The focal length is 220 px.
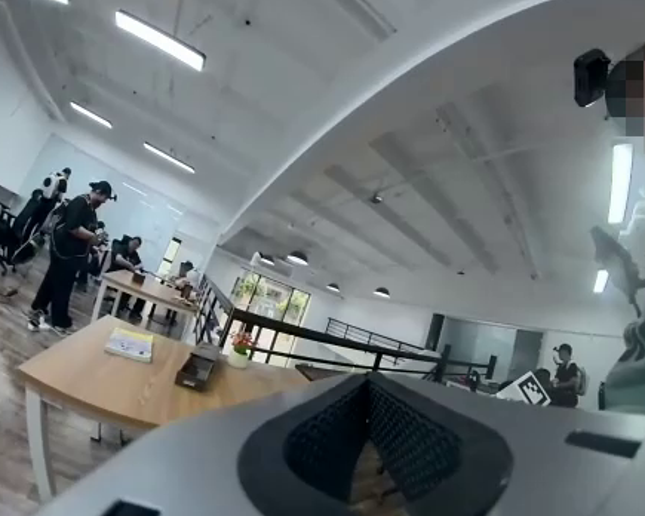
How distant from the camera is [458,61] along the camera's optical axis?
56.2cm

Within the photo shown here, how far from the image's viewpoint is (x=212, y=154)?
16.022 ft

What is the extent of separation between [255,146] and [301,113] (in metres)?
1.579

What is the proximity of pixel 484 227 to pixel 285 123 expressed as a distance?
13.570 feet

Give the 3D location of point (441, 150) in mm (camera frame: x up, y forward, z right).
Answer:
(1474, 2572, 1548)

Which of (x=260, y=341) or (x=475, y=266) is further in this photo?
(x=260, y=341)

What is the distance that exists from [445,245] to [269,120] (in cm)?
488.4

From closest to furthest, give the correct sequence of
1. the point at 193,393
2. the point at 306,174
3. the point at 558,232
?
the point at 193,393 < the point at 306,174 < the point at 558,232

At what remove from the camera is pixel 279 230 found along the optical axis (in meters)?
7.947

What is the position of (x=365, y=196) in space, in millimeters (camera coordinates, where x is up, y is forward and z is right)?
(1248, 4361, 844)

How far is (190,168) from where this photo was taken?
13.633 ft

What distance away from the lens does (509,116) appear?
155.4cm

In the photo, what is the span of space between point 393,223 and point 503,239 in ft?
8.050

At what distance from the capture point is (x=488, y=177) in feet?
7.272

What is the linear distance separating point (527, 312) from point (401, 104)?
6.036 meters

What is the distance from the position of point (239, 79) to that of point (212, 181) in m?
3.159

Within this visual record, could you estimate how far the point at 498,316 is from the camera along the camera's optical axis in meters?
4.690

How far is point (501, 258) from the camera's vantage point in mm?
4437

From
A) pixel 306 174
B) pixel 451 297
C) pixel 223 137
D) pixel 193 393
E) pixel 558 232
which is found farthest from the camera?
pixel 451 297

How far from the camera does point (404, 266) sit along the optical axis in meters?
7.374

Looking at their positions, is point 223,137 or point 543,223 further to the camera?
point 223,137

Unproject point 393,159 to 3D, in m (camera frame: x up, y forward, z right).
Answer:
(1.455, 2.998, 1.002)

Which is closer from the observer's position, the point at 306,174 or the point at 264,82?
the point at 306,174
